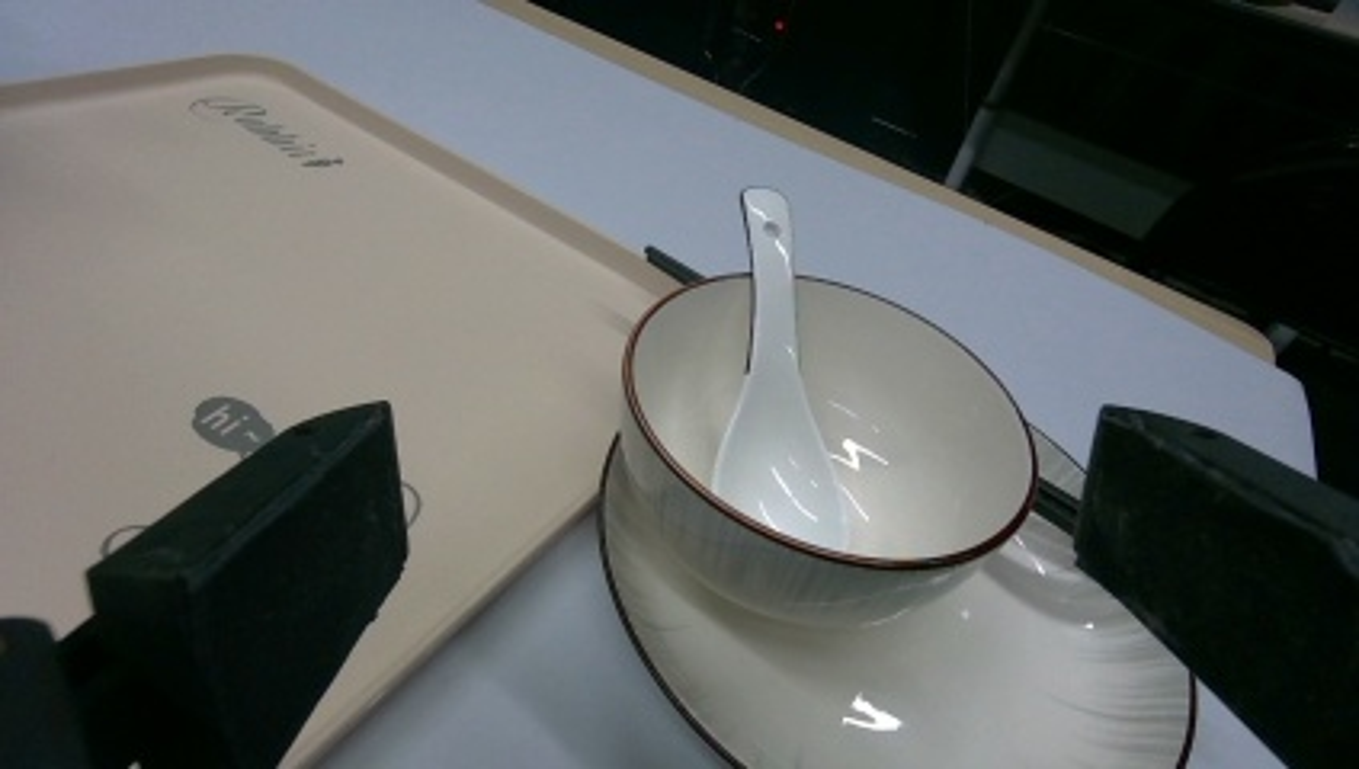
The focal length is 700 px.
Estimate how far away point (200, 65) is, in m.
0.41
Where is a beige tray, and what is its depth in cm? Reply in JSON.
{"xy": [261, 257], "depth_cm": 29.9}
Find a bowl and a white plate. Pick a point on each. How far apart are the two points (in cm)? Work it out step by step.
Bowl: pixel (927, 440), depth: about 22.7 cm
White plate: pixel (1017, 677), depth: about 21.2 cm
Gap in the image plane: about 7.5 cm
Depth gap = 22.7 - 21.2 = 1.5 cm
Straight-line distance = sqrt(gap in the image plane^2 + depth gap^2) = sqrt(7.5^2 + 1.5^2) = 7.6 cm
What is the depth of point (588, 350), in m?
0.29
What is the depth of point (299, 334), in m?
0.27
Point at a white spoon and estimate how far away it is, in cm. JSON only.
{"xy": [770, 472], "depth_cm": 21.8}
